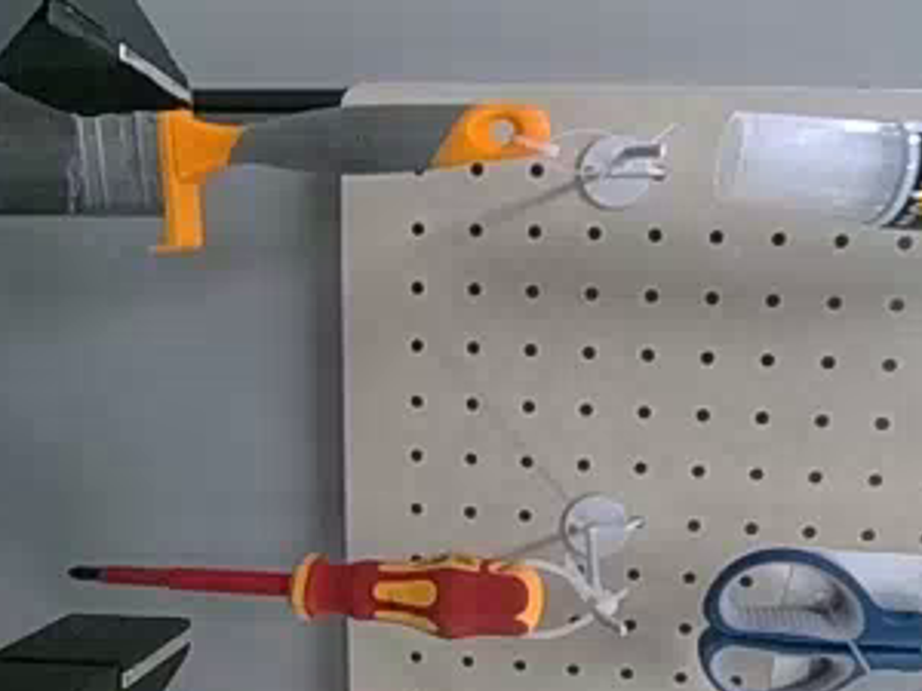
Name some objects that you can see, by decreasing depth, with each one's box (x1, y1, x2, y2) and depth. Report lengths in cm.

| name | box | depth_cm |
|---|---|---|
| white plastic hook | [522, 494, 642, 639] | 33.7 |
| white plastic hook | [581, 135, 667, 209] | 31.5 |
| red yellow screwdriver | [71, 553, 544, 639] | 25.4 |
| gray orange putty knife | [157, 104, 550, 252] | 23.5 |

